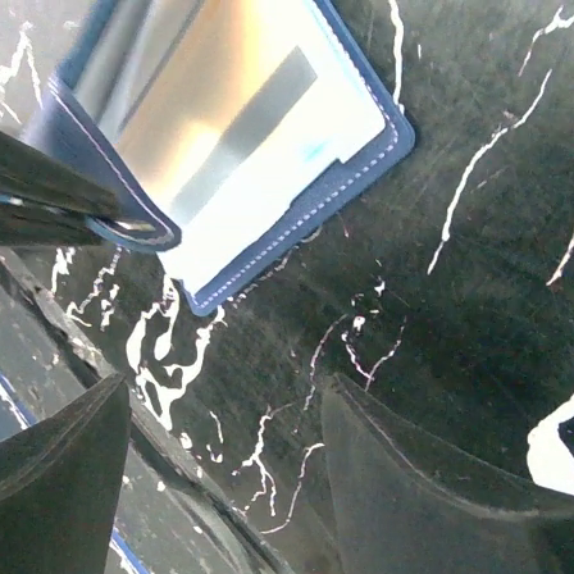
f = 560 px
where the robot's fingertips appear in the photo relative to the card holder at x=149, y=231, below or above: below
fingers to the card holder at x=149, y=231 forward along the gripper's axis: 0.3in
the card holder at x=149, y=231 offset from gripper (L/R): left 0.4in
